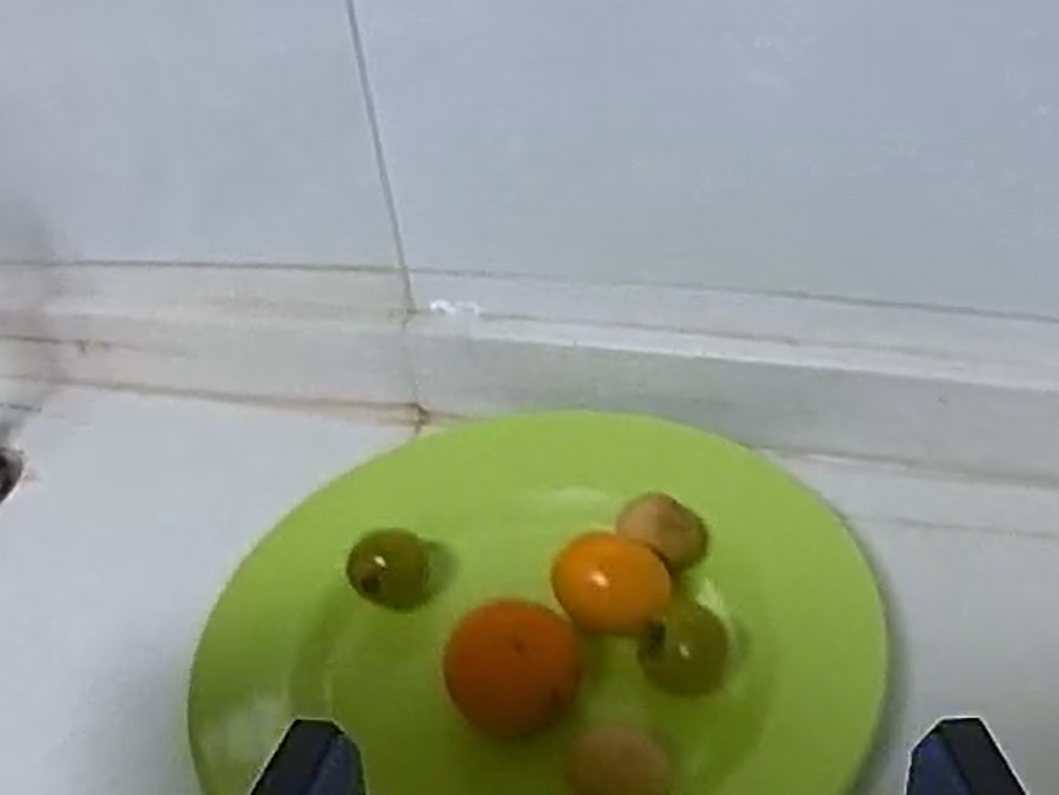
how wide the small orange at <514, 652> is? Answer in mm. Roughly is fine.
41
Depth of the small orange at <514, 652> from the viewer? Answer in mm. Roughly is fine.
314
